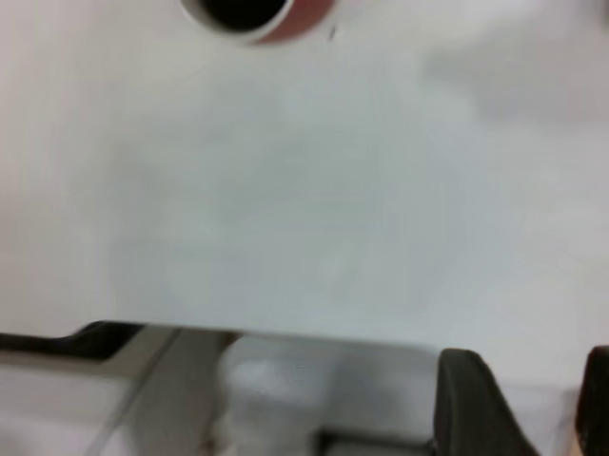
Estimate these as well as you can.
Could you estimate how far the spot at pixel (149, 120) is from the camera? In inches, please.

18.9

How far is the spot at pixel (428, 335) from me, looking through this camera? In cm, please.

48.5

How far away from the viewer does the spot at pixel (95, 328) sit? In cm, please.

61.1

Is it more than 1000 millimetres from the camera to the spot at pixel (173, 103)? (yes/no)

no

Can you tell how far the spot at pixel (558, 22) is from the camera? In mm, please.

375

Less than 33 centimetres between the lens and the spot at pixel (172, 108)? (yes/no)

no

